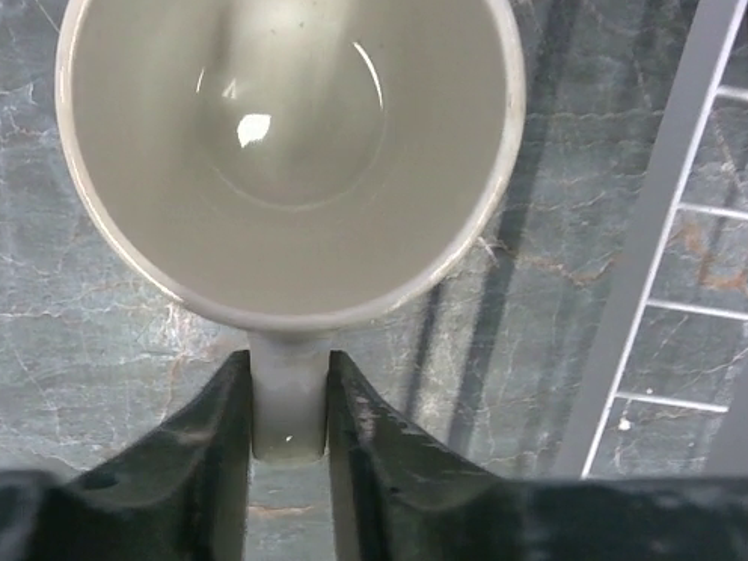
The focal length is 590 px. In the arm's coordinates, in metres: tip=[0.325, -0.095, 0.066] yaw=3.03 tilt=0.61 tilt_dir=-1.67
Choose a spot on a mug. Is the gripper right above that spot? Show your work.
Mug: at (293, 101)
Spot straight below the gripper: (287, 364)
Offset right in the image ~ 0.002 m
Offset up in the image ~ 0.064 m
Image right, in the arm's axes = (cos(yaw), sin(yaw)) = (cos(3.03), sin(3.03)) = (-0.994, 0.111)
Image up, in the arm's axes = (-sin(yaw), cos(yaw)) = (-0.111, -0.994)
Move = offset right * image right + offset up * image up = 0.002 * (-0.994, 0.111) + 0.064 * (-0.111, -0.994) = (-0.009, -0.063) m
Goal = tip + move = (0.325, -0.095) + (-0.009, -0.063) = (0.316, -0.158) m
Distance to move = sqrt((-0.009)**2 + (-0.063)**2) = 0.064 m
Lined up (within 0.02 m)? 0.064 >= 0.02, so no
